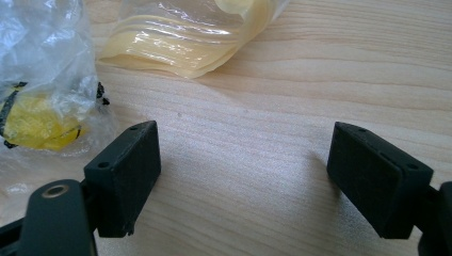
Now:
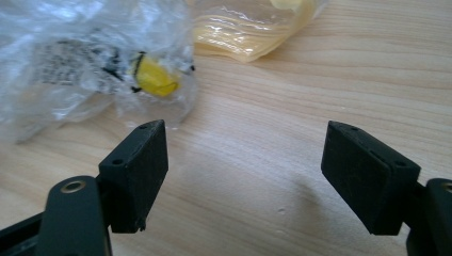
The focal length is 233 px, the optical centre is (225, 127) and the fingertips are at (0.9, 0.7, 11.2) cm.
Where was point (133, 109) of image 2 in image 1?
[19, 168]
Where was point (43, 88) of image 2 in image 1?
out of view
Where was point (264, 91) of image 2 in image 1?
[213, 120]
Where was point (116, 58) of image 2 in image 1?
out of view
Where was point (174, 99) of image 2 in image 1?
[84, 146]
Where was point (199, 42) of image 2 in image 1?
[128, 53]
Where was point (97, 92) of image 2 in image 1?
out of view
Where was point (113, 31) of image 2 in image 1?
out of view
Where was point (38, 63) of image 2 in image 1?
out of view
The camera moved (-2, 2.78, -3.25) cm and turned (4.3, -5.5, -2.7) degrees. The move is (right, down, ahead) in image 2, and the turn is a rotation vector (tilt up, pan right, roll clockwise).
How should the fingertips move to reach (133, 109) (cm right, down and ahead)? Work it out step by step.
Same point in image 1: (19, 168)
Lens distortion: small
Without the rotation = (19, 168) rotated by (-4.3, 5.5, 2.7) degrees = (51, 174)
Shift in x = 51 - 133 = -82 px
Pixels from centre = 51 - 225 = -174 px
Depth = (focal length × move right - pixels from centre × move ahead) / shift = (233 × (-2) - (-174) × (-3.25)) / (-82) = (-466 - 565.5) / (-82) = -1031.5 / (-82) = 12.6 cm
Right of the camera = (x - centre x) × depth / focal length = (133 - 225) × 12.6 / 233 = -5.0 cm
Down from the camera = (y - centre y) × depth / focal length = (109 - 127) × 12.6 / 233 = -1.0 cm
Offset = (right, down, depth) - fingertips = (-5.0, -1.0, 12.6) - (0.9, 0.7, 11.2) = (-5.9, -1.7, 1.4) cm
Would the fingertips close on that exact spot? no
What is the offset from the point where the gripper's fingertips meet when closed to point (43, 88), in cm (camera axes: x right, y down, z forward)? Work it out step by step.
Same point in image 1: out of view, so can't triangulate
Depth ≈ 12.3 cm
Right of the camera ≈ -9.8 cm
Down from the camera ≈ -2.1 cm
Offset = (right, down, depth) - fingertips = (-9.8, -2.1, 12.3) - (0.9, 0.7, 11.2) = (-10.7, -2.8, 1.1) cm
Would the fingertips close on that exact spot? no
